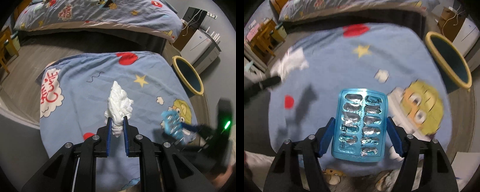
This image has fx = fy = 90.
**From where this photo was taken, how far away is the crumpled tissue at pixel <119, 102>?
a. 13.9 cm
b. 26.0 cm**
a.

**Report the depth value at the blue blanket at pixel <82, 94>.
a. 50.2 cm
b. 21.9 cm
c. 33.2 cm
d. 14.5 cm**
b.

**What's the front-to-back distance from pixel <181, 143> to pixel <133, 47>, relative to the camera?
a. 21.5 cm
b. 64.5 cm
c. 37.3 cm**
b.

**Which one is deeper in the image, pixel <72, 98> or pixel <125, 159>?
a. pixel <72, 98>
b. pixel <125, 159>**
a.

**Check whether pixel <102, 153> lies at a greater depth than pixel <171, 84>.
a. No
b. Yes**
a.

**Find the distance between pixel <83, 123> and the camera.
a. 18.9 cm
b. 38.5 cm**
a.

